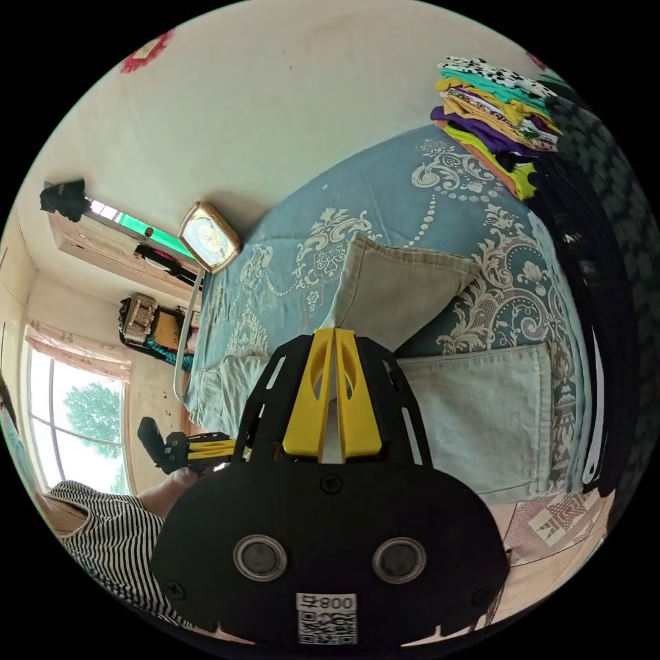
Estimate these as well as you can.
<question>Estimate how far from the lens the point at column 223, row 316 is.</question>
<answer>Approx. 815 mm</answer>
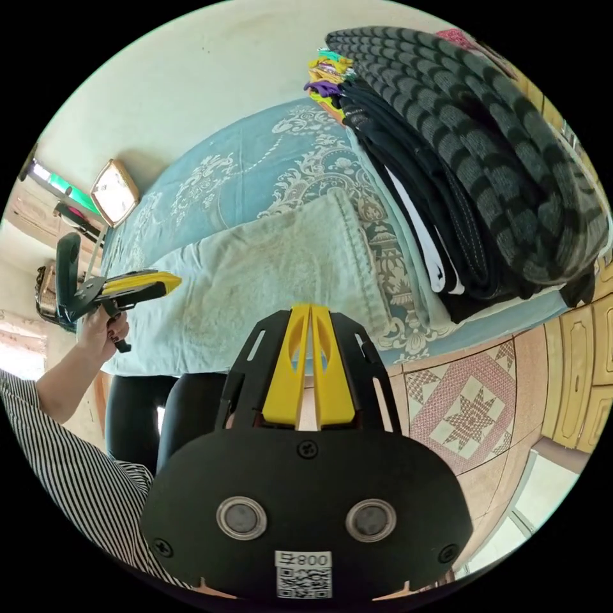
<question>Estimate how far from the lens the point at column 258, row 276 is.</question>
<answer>Approx. 259 mm</answer>
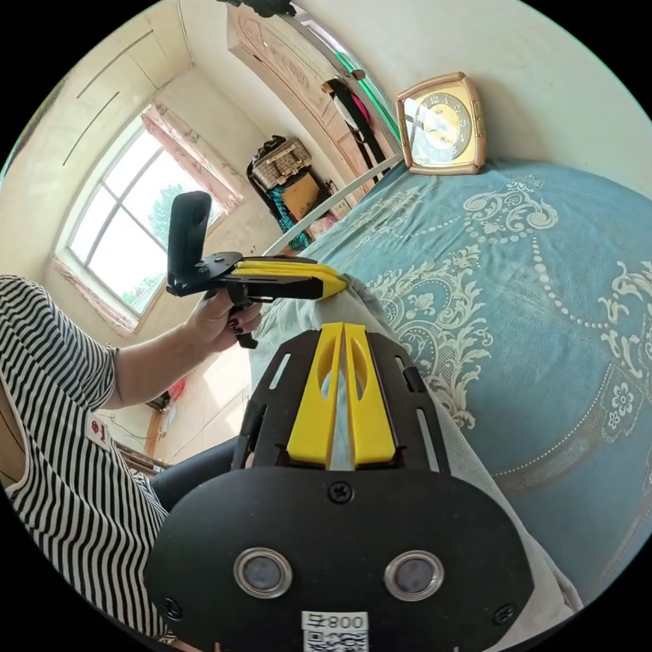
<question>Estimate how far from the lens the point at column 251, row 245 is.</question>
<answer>Approx. 2788 mm</answer>
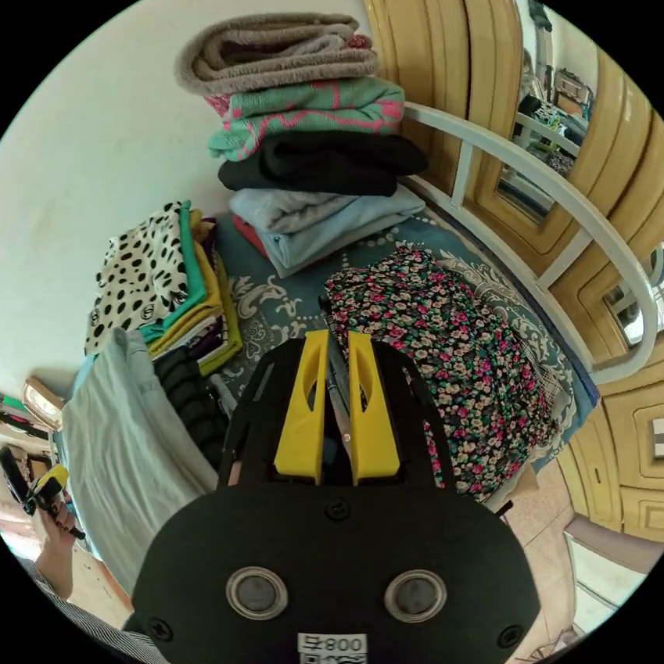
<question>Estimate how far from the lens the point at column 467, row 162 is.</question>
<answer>Approx. 269 mm</answer>
